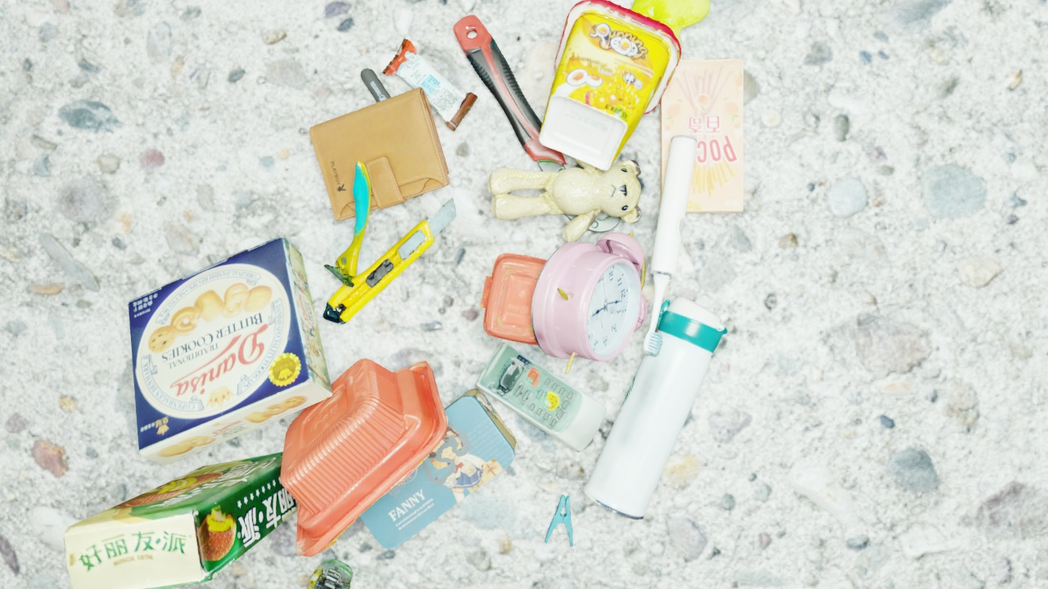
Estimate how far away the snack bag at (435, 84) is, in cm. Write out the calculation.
Edges: (394, 56), (465, 115)
Actual span parallel to the image plane ≈ 9.7 cm
Span in the image = √((465 − 394)² + (115 − 56)²) = 92 px
Focal length ≈ 750 px
Depth = focal length × actual span ÷ span in the image = 750 × 9.7 ÷ 92 = 79.1 cm
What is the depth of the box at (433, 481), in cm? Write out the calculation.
Edges: (361, 520), (500, 419)
Actual span parallel to the image plane ≈ 17.8 cm
Span in the image = √((500 − 361)² + (520 − 419)²) = 172 px
Depth = focal length × actual span ÷ span in the image = 750 × 17.8 ÷ 172 = 77.6 cm
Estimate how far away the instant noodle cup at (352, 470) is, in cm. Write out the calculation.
Edges: (426, 362), (300, 554)
Actual span parallel to the image plane ≈ 22.3 cm
Span in the image = √((426 − 300)² + (554 − 362)²) = 230 px
Depth = focal length × actual span ÷ span in the image = 750 × 22.3 ÷ 230 = 72.7 cm
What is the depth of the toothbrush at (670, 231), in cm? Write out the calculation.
Edges: (684, 135), (648, 354)
Actual span parallel to the image plane ≈ 22.2 cm
Span in the image = √((684 − 648)² + (354 − 135)²) = 222 px
Depth = focal length × actual span ÷ span in the image = 750 × 22.2 ÷ 222 = 75.0 cm
